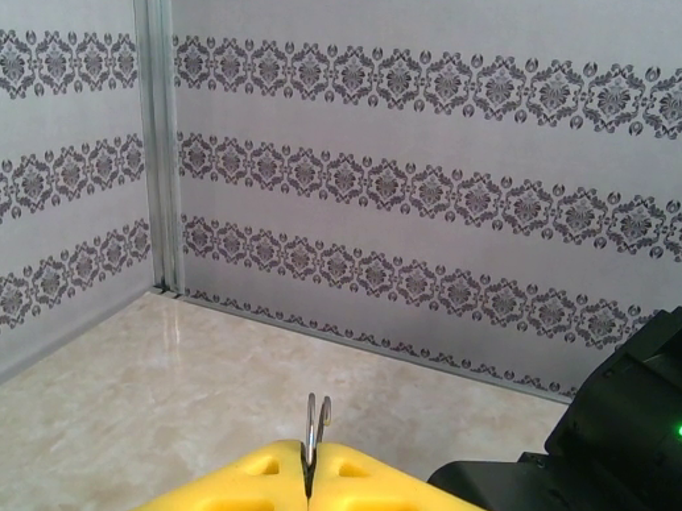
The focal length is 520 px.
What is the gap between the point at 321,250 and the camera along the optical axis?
0.774 m

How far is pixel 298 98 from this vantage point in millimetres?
707

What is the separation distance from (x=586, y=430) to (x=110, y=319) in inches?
25.86

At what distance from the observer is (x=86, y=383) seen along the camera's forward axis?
57.9 centimetres

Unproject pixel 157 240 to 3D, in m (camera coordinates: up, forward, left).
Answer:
(0.025, 0.840, 0.303)

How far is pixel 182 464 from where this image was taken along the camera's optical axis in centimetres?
48.2

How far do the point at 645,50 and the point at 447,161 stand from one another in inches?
9.00

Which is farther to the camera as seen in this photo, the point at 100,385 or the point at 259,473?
the point at 100,385

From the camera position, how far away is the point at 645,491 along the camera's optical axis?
0.197 meters

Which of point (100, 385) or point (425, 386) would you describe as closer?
point (100, 385)

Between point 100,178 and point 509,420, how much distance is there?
24.25 inches

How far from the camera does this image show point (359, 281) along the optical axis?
0.770m

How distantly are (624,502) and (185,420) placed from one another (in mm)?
440

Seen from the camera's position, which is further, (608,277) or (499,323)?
(499,323)

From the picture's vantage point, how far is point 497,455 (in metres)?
0.538

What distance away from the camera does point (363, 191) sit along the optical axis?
72.1 cm

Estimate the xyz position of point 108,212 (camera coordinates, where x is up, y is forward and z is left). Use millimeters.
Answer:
(63, 736, 338)
